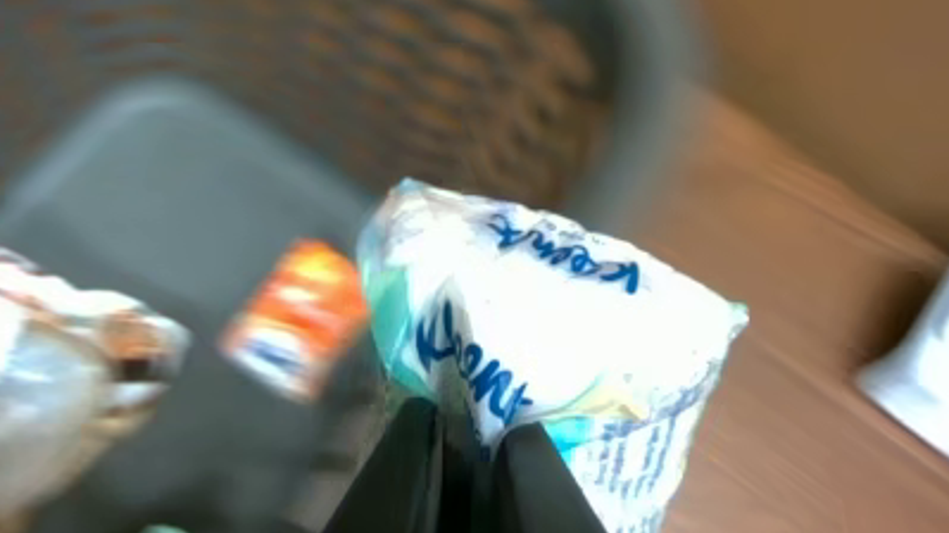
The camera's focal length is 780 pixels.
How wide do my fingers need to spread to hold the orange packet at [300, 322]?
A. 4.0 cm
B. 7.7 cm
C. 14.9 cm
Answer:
B. 7.7 cm
